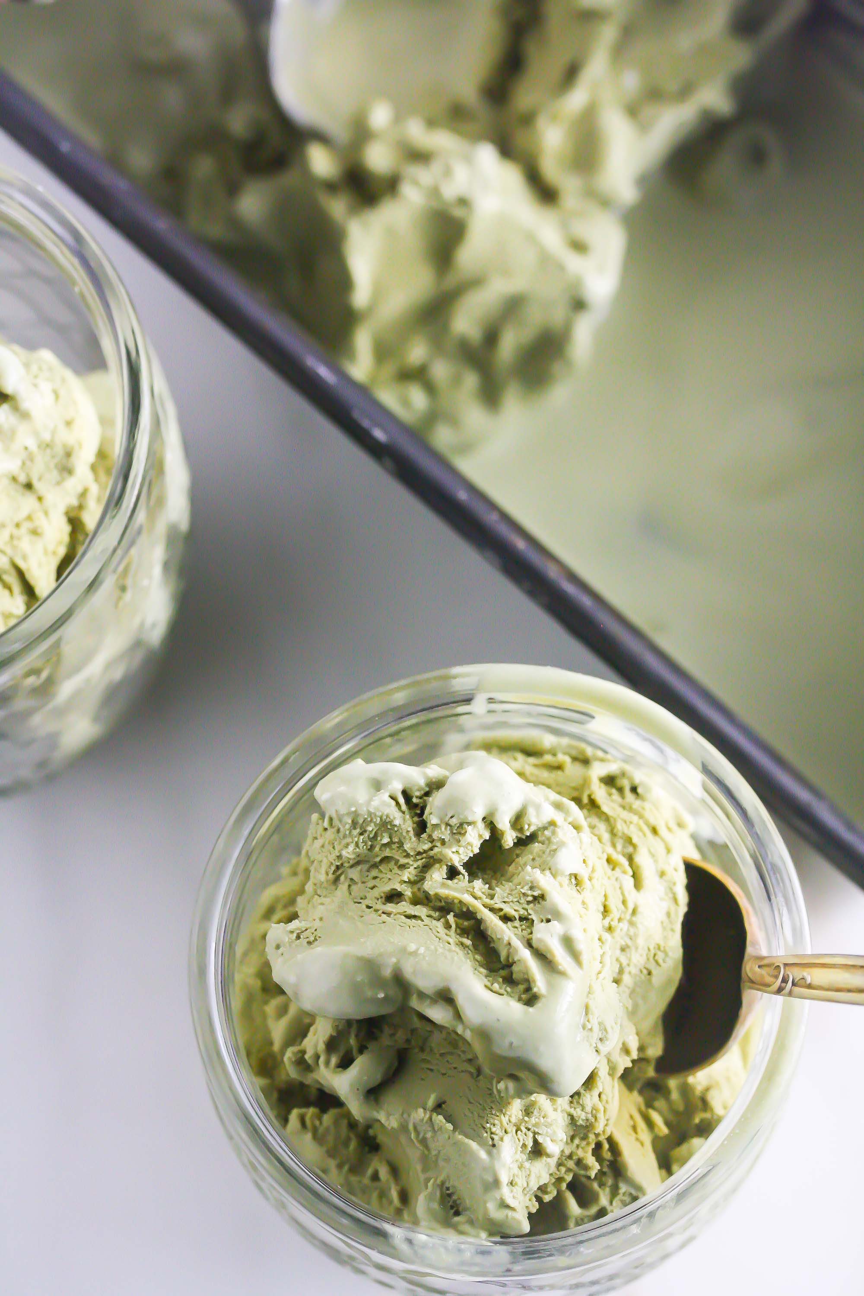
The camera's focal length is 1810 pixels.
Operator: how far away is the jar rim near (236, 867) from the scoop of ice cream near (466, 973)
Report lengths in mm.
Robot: 42
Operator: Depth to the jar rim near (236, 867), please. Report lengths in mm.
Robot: 237
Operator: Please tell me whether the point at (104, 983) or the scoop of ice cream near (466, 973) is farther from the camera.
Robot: point at (104, 983)
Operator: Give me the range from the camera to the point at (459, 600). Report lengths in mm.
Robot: 288
